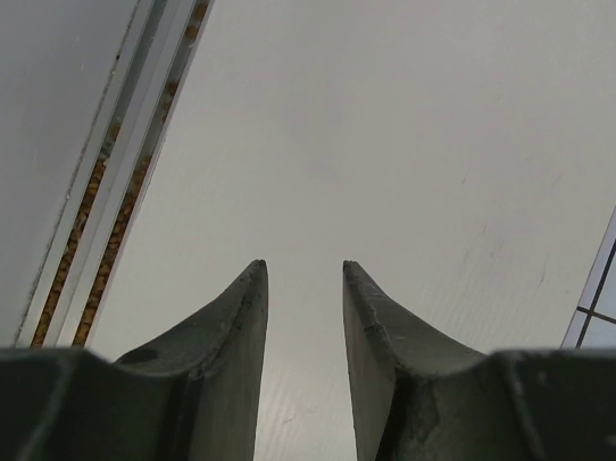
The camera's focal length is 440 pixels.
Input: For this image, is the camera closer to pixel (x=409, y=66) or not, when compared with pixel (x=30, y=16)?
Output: no
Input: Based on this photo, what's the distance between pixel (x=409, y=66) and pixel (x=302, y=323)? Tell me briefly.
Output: Somewhere around 0.169 metres.
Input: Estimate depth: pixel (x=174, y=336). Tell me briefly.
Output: 0.086 metres.
